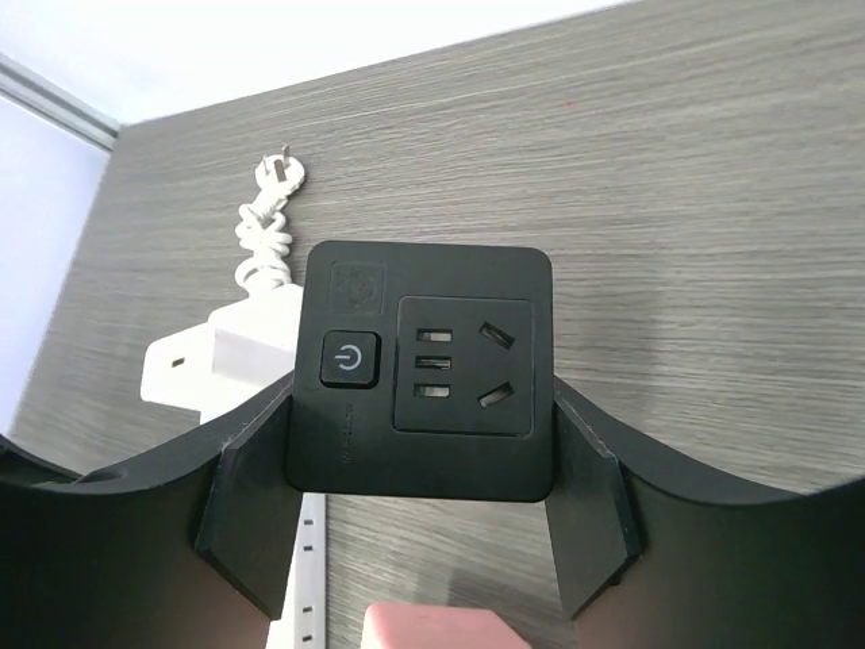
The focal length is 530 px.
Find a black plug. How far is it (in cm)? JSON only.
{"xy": [425, 368], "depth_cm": 11.7}
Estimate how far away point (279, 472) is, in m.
0.112
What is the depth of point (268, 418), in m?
0.106
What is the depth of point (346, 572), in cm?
27.9
